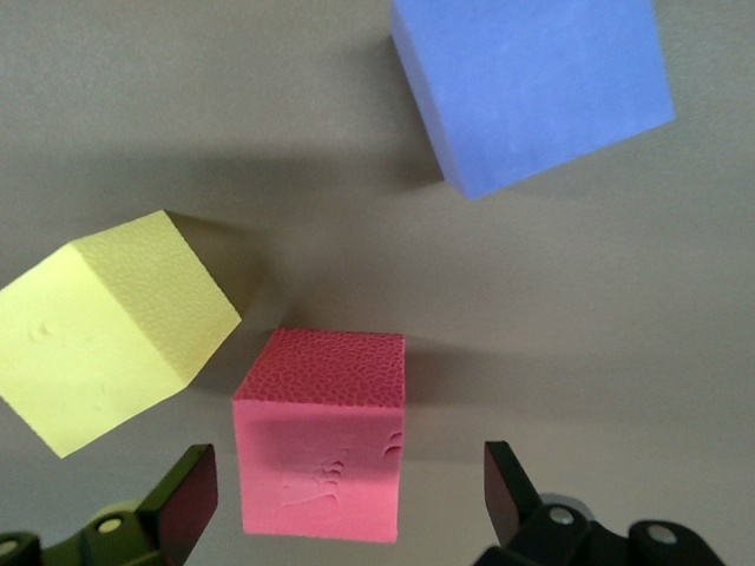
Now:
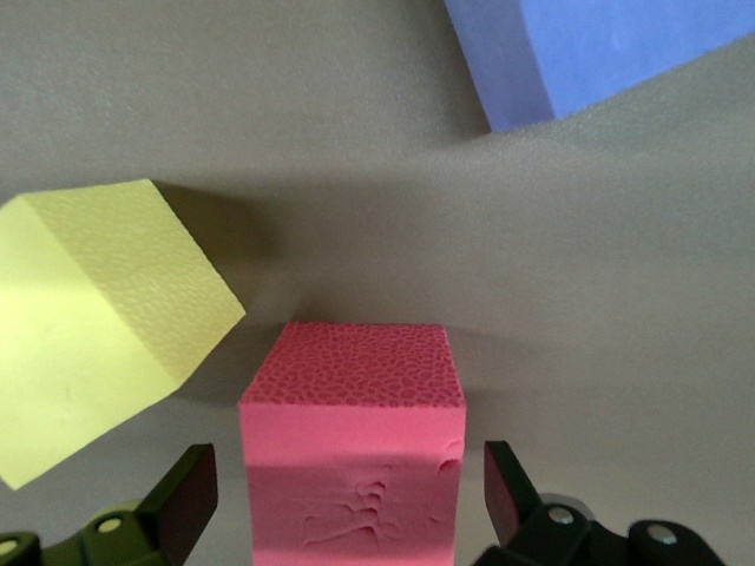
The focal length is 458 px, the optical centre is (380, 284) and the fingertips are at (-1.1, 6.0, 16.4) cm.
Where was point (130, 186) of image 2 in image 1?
[148, 220]
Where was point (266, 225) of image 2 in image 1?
[258, 249]
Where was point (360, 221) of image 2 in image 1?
[335, 248]
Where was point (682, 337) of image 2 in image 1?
[604, 350]
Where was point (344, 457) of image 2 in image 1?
[312, 442]
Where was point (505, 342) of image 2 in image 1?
[456, 349]
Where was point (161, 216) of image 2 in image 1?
[172, 242]
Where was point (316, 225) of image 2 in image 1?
[300, 250]
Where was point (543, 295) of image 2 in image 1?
[487, 312]
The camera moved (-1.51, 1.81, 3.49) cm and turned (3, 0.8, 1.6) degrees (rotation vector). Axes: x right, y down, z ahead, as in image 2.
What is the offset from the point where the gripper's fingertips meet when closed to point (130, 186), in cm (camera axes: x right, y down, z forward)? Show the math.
Same point in image 1: (148, 220)
Lens distortion: small
Without the rotation = (148, 220) rotated by (-3, -0.8, -1.6) degrees = (140, 251)
Parallax in y = 251 − 186 = 65 px
Pixels from centre = 251 − 284 = -33 px
Depth = (focal length × move down − pixels from centre × move ahead) ÷ parallax = (458 × 1.81 − (-33) × 3.49) ÷ 65 = (828.98 − (-115.17)) ÷ 65 = 944.15 ÷ 65 = 14.5 cm
Right of the camera = (x − centre x) × depth ÷ focal length = (130 − 380) × 14.5 ÷ 458 = -7.9 cm
Down from the camera = (y − centre y) × depth ÷ focal length = (186 − 284) × 14.5 ÷ 458 = -3.1 cm
From the fingertips = (right, down, depth) − fingertips = (-7.9, -3.1, 14.5) − (-1.1, 6.0, 16.4) = (-6.8, -9.1, -1.9) cm
Between the fingers? no
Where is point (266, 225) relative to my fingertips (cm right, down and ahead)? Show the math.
Same point in image 1: (258, 249)
Lens distortion: small
Without the rotation = (258, 249) rotated by (-3, -0.8, -1.6) degrees = (251, 276)
Parallax in y = 276 − 225 = 51 px
Pixels from centre = 276 − 284 = -8 px
Depth = (focal length × move down − pixels from centre × move ahead) ÷ parallax = (458 × 1.81 − (-8) × 3.49) ÷ 51 = (828.98 − (-27.92)) ÷ 51 = 856.9 ÷ 51 = 16.8 cm
Right of the camera = (x − centre x) × depth ÷ focal length = (266 − 380) × 16.8 ÷ 458 = -4.2 cm
Down from the camera = (y − centre y) × depth ÷ focal length = (225 − 284) × 16.8 ÷ 458 = -2.2 cm
From the fingertips = (right, down, depth) − fingertips = (-4.2, -2.2, 16.8) − (-1.1, 6.0, 16.4) = (-3.1, -8.2, 0.4) cm
Between the fingers? no
